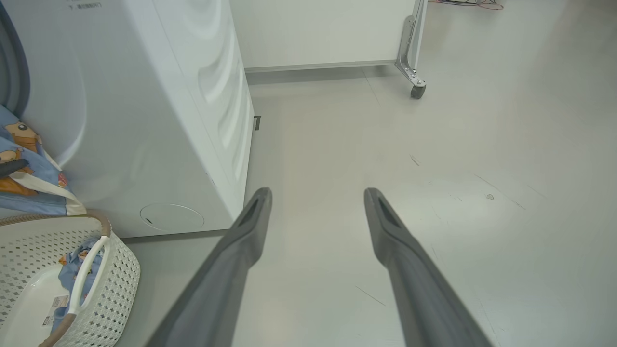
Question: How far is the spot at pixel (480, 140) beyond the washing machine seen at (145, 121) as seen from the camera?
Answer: 43.7 centimeters.

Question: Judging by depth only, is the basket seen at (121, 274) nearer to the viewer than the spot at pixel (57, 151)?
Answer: Nope.

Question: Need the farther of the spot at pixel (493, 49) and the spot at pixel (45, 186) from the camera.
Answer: The spot at pixel (493, 49).

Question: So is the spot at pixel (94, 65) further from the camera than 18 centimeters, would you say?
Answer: Yep.

